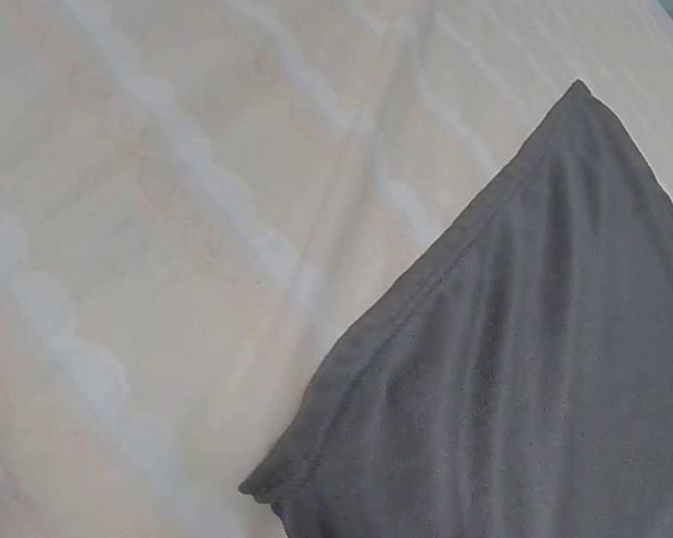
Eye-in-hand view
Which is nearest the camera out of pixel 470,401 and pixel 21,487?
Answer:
pixel 21,487
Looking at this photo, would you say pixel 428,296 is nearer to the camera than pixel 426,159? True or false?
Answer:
true
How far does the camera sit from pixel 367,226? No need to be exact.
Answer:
approximately 197 mm
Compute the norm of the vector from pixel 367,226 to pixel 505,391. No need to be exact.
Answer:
approximately 95 mm
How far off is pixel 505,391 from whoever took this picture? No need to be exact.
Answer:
approximately 182 mm
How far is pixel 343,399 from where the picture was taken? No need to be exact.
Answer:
approximately 153 mm
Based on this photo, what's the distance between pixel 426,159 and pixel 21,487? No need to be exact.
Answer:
approximately 223 mm
